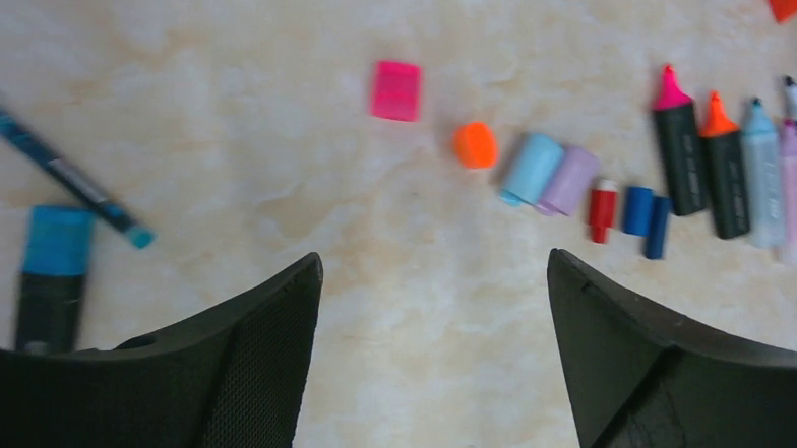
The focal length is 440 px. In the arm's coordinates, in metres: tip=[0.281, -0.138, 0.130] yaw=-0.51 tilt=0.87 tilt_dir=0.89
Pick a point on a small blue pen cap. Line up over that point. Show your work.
Small blue pen cap: pixel (61, 225)
Going straight down, the gripper lands at: (401, 233)
Gap right in the picture ≈ -0.172 m
Gap up in the picture ≈ 0.008 m
Picture right, in the arm's axes = (cos(yaw), sin(yaw)) = (cos(-0.51), sin(-0.51)) = (0.873, -0.488)
Picture up, in the arm's axes = (-sin(yaw), cos(yaw)) = (0.488, 0.873)
Move = gap right · picture right + gap up · picture up = -0.172 · (0.873, -0.488) + 0.008 · (0.488, 0.873) = (-0.146, 0.091) m
New position = tip + move = (0.281, -0.138) + (-0.146, 0.091) = (0.135, -0.047) m
Length of the move = √((-0.146)² + 0.091²) = 0.172 m
Lined up to begin with (within 0.02 m)? 0.172 ≥ 0.02, so no
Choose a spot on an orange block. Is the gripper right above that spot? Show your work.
Orange block: pixel (474, 143)
Going straight down, the gripper lands at: (401, 233)
Gap right in the picture ≈ 0.036 m
Gap up in the picture ≈ 0.051 m
Picture right, in the arm's axes = (cos(yaw), sin(yaw)) = (cos(-0.51), sin(-0.51)) = (0.873, -0.488)
Picture up, in the arm's axes = (-sin(yaw), cos(yaw)) = (0.488, 0.873)
Move = gap right · picture right + gap up · picture up = 0.036 · (0.873, -0.488) + 0.051 · (0.488, 0.873) = (0.056, 0.027) m
New position = tip + move = (0.281, -0.138) + (0.056, 0.027) = (0.337, -0.111) m
Length of the move = √(0.056² + 0.027²) = 0.062 m
Lined up (within 0.02 m)? 0.062 ≥ 0.02, so no
